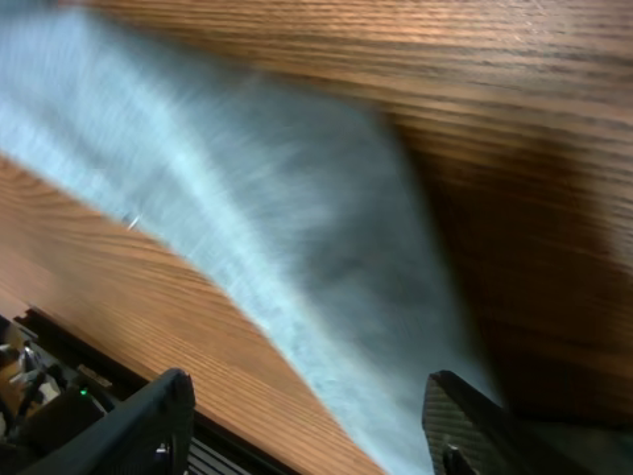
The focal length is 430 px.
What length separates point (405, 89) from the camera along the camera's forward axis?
148 millimetres

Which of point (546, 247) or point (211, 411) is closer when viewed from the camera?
point (546, 247)

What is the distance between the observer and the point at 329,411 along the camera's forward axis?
0.780ft

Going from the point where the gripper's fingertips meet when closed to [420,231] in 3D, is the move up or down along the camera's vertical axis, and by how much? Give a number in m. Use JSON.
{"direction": "up", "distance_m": 0.037}

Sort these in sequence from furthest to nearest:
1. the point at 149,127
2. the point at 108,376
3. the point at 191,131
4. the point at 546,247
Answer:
the point at 108,376 > the point at 149,127 > the point at 191,131 > the point at 546,247

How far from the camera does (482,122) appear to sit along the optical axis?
14.0 cm

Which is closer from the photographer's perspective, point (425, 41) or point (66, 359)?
point (425, 41)

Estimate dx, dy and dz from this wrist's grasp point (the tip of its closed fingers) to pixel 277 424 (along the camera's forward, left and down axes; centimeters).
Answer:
(20.4, 2.5, 9.6)

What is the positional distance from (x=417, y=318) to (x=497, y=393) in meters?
0.050

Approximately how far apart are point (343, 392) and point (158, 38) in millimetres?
191

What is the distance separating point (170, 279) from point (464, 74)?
222mm

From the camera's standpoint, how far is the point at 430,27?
13.5 cm

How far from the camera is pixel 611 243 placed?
0.137 meters

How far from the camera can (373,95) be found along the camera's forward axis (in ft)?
0.507

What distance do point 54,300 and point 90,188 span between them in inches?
7.83

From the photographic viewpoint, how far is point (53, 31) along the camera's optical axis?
0.754 ft

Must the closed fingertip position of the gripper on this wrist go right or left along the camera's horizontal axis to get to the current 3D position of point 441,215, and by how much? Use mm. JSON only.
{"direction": "right", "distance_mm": 49}

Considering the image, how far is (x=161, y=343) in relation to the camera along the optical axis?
336mm

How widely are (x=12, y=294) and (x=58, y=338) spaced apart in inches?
4.03

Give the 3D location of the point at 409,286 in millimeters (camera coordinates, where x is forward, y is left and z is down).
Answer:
(174, -38, 20)

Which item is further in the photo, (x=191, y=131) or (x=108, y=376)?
(x=108, y=376)

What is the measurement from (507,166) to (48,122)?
0.277 meters

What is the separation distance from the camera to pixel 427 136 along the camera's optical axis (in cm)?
15.1

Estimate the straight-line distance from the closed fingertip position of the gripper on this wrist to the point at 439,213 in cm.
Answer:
9.4

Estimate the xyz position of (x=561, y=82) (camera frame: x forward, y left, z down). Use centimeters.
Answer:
(12.4, -7.1, -4.5)

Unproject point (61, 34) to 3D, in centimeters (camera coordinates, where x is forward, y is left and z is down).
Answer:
(22.8, 13.9, -11.0)

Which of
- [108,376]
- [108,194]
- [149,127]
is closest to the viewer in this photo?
[149,127]
